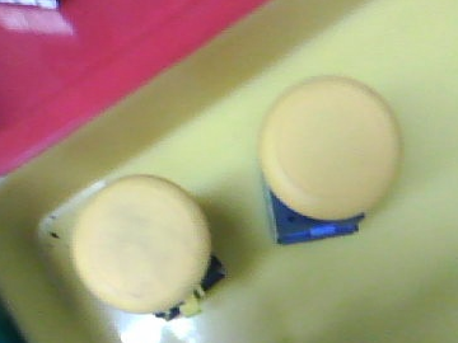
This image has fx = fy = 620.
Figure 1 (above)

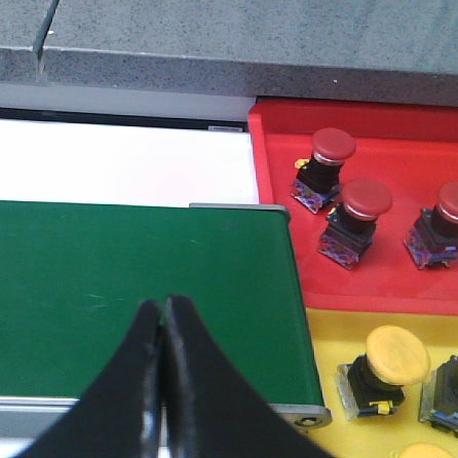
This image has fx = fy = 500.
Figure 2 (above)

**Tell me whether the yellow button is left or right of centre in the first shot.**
right

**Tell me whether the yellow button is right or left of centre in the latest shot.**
right

